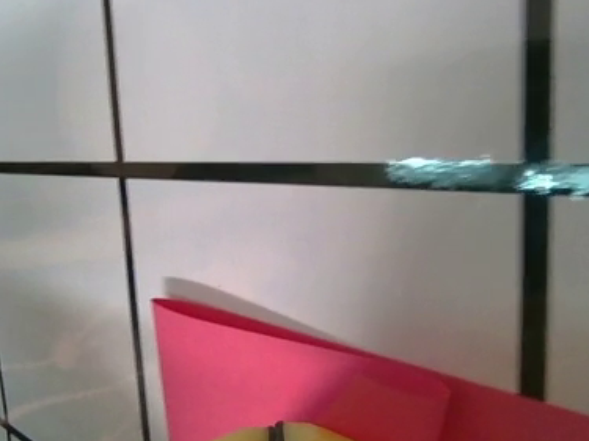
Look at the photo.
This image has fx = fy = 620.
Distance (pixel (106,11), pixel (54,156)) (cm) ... 5
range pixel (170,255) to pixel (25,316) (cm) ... 9
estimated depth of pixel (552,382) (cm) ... 8
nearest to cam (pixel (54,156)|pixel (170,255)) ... pixel (170,255)
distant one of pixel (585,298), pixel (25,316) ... pixel (25,316)
